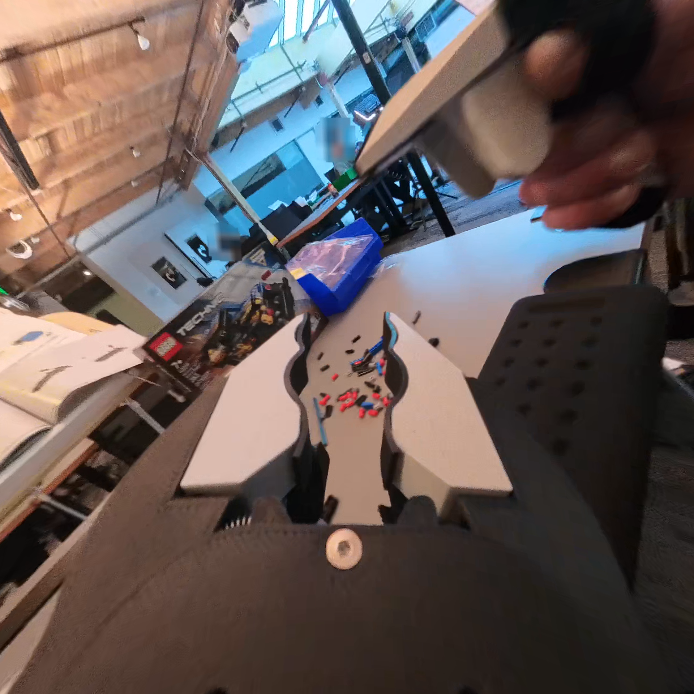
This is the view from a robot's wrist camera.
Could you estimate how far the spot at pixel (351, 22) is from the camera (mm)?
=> 1088 mm
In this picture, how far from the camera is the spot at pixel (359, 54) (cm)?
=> 113.4 cm
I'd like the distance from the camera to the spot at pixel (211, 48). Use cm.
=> 434.6 cm
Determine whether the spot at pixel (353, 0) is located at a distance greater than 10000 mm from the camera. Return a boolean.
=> false
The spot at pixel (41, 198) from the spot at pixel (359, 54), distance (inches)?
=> 239.1 in
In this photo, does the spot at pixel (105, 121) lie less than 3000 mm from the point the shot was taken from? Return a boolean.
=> false
